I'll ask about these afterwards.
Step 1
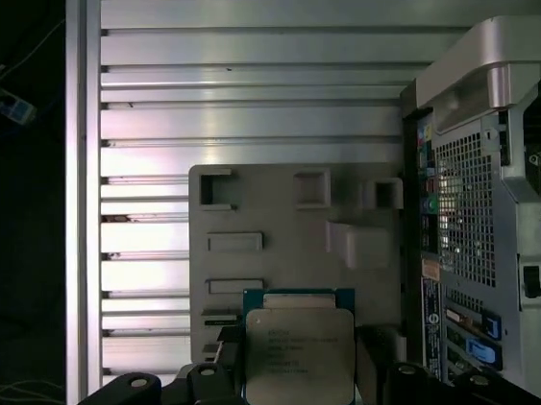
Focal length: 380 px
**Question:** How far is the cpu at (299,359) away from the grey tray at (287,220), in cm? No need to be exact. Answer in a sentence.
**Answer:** The distance of the cpu at (299,359) from the grey tray at (287,220) is about 25 centimeters.

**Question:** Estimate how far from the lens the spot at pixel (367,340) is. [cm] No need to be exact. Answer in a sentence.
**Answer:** The distance between the lens and the spot at pixel (367,340) is 13 centimeters.

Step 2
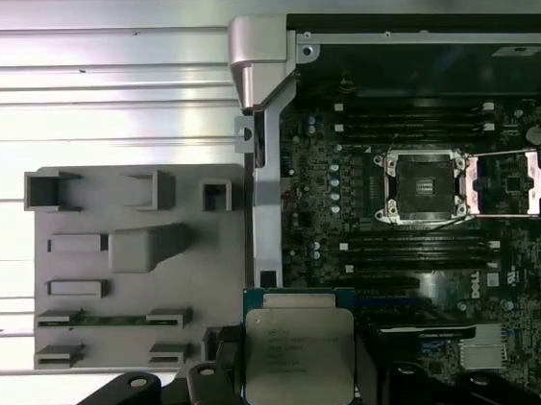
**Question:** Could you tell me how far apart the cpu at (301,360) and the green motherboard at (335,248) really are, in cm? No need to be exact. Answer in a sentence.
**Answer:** The direct distance between the cpu at (301,360) and the green motherboard at (335,248) works out to 24 centimeters.

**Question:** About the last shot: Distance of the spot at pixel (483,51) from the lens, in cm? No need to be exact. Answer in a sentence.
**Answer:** Measured from the camera, the spot at pixel (483,51) is 27 centimeters away.

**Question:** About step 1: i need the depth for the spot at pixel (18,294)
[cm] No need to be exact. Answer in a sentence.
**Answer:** The depth at the spot at pixel (18,294) is 121 centimeters.

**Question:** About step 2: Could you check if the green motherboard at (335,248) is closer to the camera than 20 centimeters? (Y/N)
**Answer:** N.

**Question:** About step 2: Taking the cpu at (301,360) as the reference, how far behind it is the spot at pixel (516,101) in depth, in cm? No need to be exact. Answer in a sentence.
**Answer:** The camera's distance to the spot at pixel (516,101) is greater than its distance to the cpu at (301,360) by 24 centimeters.

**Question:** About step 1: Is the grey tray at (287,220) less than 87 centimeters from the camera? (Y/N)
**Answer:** Y.

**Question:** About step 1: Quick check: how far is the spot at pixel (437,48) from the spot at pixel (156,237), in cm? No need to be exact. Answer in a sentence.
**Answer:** A string stretched from the spot at pixel (437,48) to the spot at pixel (156,237) would measure 36 centimeters.

